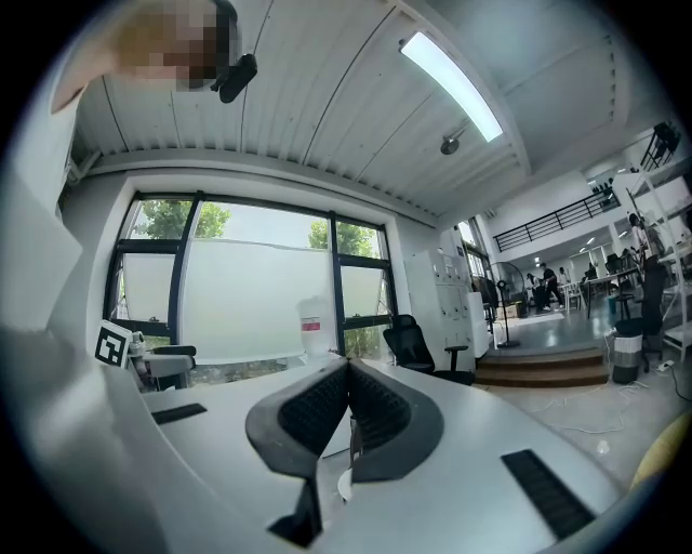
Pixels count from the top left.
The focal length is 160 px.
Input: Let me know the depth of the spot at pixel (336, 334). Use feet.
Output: 5.9 feet.
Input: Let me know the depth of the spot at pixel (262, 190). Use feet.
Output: 5.3 feet.
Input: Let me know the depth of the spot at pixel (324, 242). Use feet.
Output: 6.8 feet.
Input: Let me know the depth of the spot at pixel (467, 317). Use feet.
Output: 6.6 feet.
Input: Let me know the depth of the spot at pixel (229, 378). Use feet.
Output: 4.0 feet.
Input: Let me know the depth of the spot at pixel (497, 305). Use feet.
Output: 10.8 feet.
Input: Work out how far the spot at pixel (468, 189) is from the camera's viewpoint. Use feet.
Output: 7.0 feet.
